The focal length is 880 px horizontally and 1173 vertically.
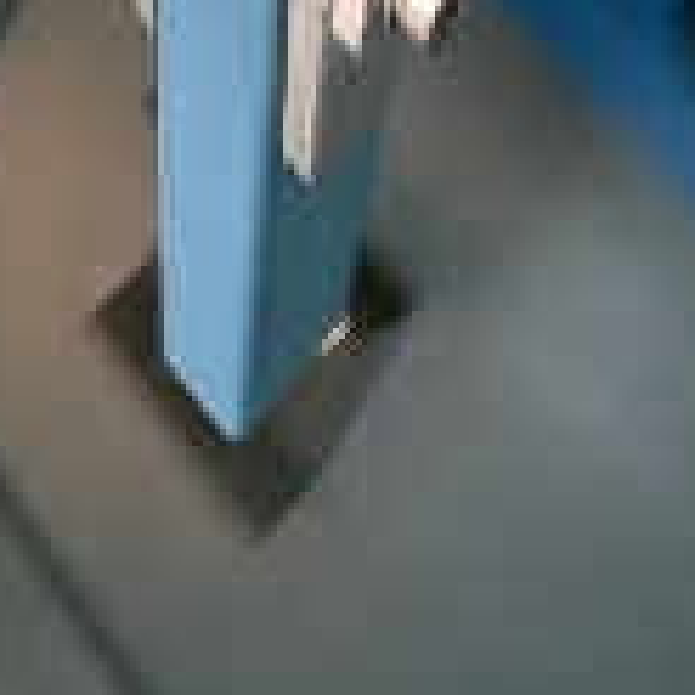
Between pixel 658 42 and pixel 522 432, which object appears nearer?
pixel 658 42

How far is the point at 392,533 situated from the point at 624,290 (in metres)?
0.132

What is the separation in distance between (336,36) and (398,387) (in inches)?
11.78

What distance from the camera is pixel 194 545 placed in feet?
1.525

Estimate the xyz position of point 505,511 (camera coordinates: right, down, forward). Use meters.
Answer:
(0.068, 0.053, 0.410)

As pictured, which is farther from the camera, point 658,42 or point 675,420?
point 675,420

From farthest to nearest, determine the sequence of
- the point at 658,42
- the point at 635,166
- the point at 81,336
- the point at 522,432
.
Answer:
the point at 81,336, the point at 522,432, the point at 635,166, the point at 658,42

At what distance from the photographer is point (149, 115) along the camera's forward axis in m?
0.451

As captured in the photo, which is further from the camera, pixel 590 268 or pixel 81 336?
pixel 81 336

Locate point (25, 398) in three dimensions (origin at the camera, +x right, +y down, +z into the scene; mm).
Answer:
(-186, 23, 496)

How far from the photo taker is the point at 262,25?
0.133 meters

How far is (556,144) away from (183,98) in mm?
261

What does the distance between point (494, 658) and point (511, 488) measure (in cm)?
5.8

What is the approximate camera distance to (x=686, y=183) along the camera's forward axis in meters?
0.326

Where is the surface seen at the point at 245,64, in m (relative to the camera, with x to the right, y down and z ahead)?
(-0.017, -0.035, 0.141)

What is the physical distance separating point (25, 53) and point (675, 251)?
0.342m

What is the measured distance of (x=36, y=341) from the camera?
0.490 metres

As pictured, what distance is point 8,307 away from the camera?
494mm

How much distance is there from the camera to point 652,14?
32.3cm

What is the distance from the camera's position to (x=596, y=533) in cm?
39.7

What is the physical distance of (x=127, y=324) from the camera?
43.5 centimetres

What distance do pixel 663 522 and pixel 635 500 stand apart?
0.040ft

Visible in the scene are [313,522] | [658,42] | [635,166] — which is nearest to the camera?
[658,42]
